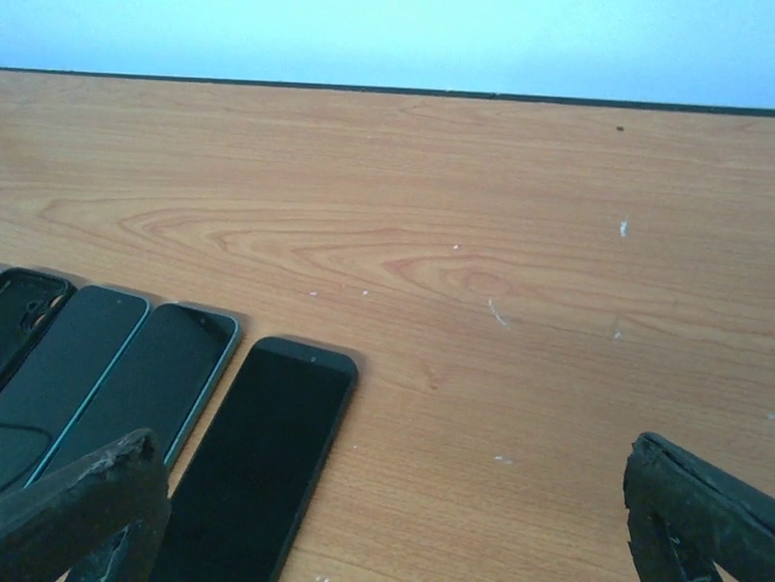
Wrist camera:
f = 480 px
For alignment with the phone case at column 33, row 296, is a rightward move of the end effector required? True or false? false
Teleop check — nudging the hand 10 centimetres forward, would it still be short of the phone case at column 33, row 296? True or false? true
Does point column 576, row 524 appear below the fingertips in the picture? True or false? true
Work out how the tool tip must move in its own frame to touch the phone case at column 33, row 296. left: 27.3 centimetres, then down: 9.7 centimetres, then forward: 23.8 centimetres
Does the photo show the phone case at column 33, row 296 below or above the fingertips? above
